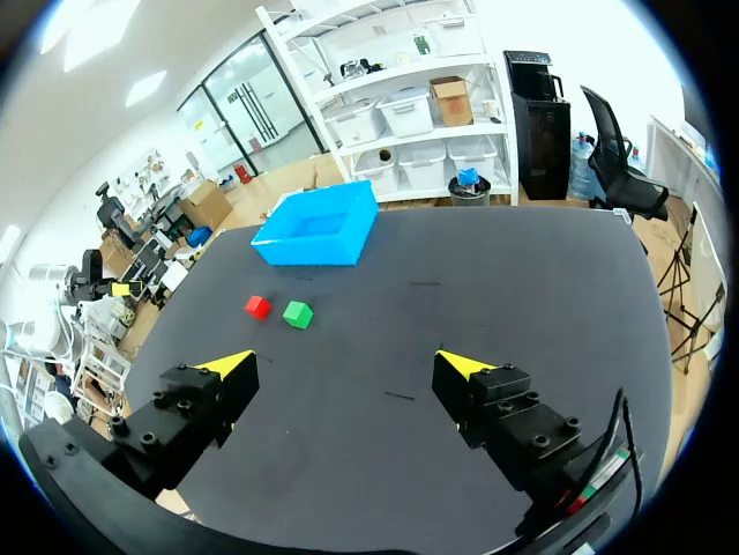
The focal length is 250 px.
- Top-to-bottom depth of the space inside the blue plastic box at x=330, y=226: 7.0 centimeters
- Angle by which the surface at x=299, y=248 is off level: 89 degrees
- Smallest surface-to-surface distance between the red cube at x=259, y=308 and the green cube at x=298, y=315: 6.9 centimeters
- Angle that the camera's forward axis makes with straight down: 45 degrees
